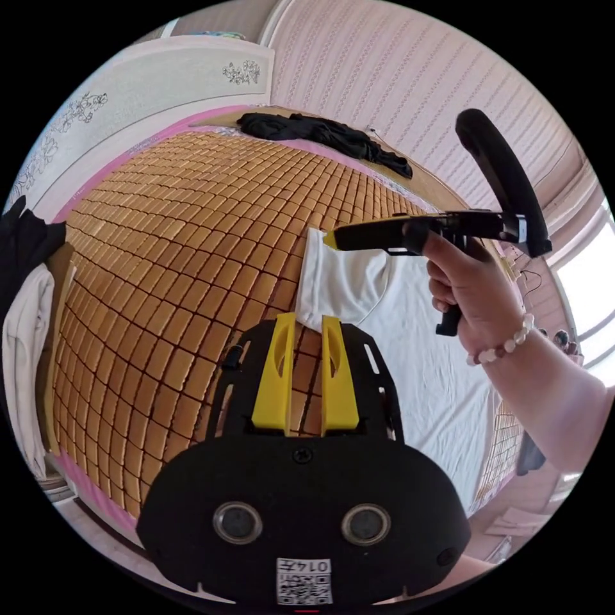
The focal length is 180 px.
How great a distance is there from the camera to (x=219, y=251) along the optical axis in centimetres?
22.8

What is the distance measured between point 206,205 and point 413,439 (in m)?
0.51

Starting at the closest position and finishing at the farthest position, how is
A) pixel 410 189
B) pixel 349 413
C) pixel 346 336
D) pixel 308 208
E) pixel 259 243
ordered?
pixel 349 413 → pixel 346 336 → pixel 259 243 → pixel 308 208 → pixel 410 189

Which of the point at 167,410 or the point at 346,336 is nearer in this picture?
the point at 346,336

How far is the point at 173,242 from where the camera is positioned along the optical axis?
21.5 cm

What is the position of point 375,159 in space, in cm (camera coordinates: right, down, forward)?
(29.7, -69.6, 60.3)

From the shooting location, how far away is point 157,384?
14.5cm

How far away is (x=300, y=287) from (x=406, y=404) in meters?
0.23

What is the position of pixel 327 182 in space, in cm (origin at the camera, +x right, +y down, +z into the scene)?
(4.8, -33.6, 39.2)

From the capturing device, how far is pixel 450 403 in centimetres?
24.6

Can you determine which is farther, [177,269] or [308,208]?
[308,208]

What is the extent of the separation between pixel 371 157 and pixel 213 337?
2.978 feet

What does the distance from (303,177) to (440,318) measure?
448 mm

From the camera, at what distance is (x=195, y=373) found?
0.537 ft

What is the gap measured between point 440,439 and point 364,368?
0.30 metres

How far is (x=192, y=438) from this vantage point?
0.14m

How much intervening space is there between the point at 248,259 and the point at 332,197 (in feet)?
0.88

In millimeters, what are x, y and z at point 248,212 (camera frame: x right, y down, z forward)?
(-104, -174, 272)

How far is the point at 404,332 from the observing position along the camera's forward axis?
0.878 feet

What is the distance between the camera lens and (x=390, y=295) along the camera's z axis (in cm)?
28.6

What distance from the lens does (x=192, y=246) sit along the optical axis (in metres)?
0.22

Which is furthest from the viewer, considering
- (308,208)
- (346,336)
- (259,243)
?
(308,208)

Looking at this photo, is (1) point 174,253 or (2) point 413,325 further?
(2) point 413,325
